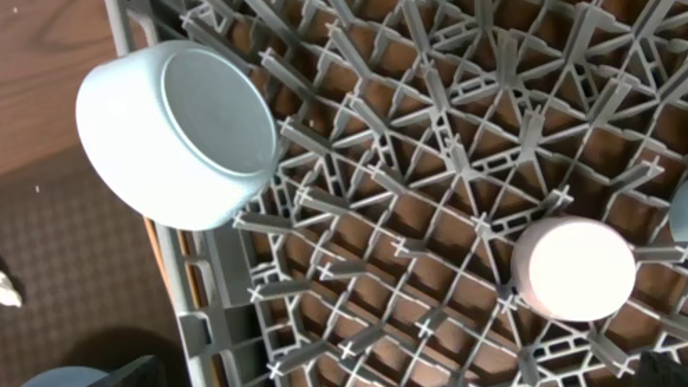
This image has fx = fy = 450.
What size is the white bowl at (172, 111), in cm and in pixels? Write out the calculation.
Actual size ≈ 10.8 cm
Edge pixels: (112, 190), (238, 71)
Size in the image = √((238 - 112)² + (190 - 71)²) = 173 px
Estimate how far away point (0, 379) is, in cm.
45.4
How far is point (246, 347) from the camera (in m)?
0.37
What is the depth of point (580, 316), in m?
0.26
